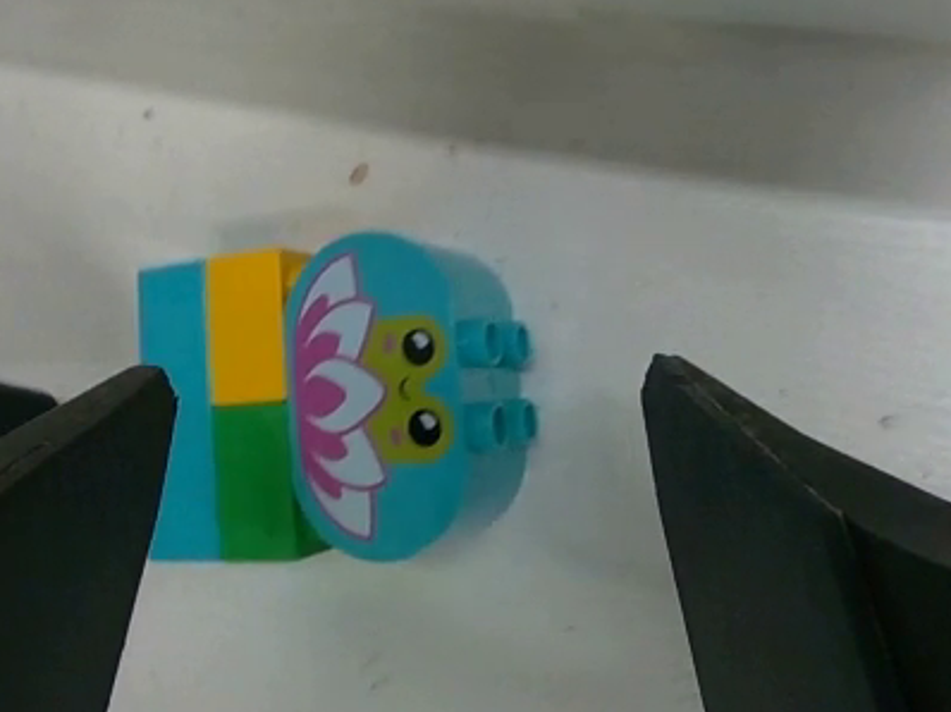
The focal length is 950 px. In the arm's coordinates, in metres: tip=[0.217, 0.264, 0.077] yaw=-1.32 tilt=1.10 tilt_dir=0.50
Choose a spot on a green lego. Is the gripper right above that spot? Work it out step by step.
Green lego: pixel (261, 522)
Going straight down, the gripper lands at: (495, 388)
Error right in the picture: about -0.049 m
Error up in the picture: about -0.026 m
Picture right, in the arm's axes = (cos(yaw), sin(yaw)) = (cos(-1.32), sin(-1.32)) = (0.248, -0.969)
Picture up, in the arm's axes = (-sin(yaw), cos(yaw)) = (0.969, 0.248)
Move = error right * picture right + error up * picture up = -0.049 * (0.248, -0.969) + (-0.026) * (0.969, 0.248) = (-0.037, 0.041) m
Goal = tip + move = (0.217, 0.264) + (-0.037, 0.041) = (0.180, 0.305) m
Length of the move = sqrt((-0.037)^2 + 0.041^2) = 0.055 m
Lined up (within 0.02 m)? 0.055 >= 0.02, so no
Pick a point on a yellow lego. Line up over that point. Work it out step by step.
Yellow lego: pixel (247, 283)
Going straight down, the gripper lands at: (495, 388)
Error right in the picture: about -0.052 m
Error up in the picture: about 0.024 m
Picture right, in the arm's axes = (cos(yaw), sin(yaw)) = (cos(-1.32), sin(-1.32)) = (0.248, -0.969)
Picture up, in the arm's axes = (-sin(yaw), cos(yaw)) = (0.969, 0.248)
Move = error right * picture right + error up * picture up = -0.052 * (0.248, -0.969) + 0.024 * (0.969, 0.248) = (0.010, 0.056) m
Goal = tip + move = (0.217, 0.264) + (0.010, 0.056) = (0.227, 0.320) m
Length of the move = sqrt(0.010^2 + 0.056^2) = 0.057 m
Lined up already (within 0.02 m)? 0.057 >= 0.02, so no
